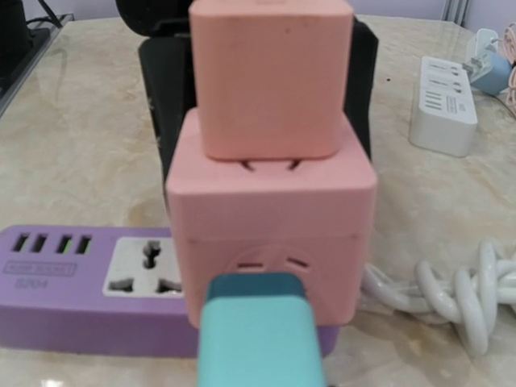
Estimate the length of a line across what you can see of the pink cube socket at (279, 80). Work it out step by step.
True size ≈ 4.0 cm
Edges: (196, 80), (346, 80)
Apparent size = 346 - 196 = 150 px
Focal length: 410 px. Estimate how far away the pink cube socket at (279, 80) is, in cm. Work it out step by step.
Depth = focal length · true size / apparent size = 410 · 4.0 / 150 = 10.9 cm
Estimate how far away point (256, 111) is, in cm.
10.9
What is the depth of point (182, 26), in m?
0.187
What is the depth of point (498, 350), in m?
0.170
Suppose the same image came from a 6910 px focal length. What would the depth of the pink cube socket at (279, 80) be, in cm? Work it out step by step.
Depth = focal length · true size / apparent size = 6910 · 4.0 / 150 = 184.3 cm
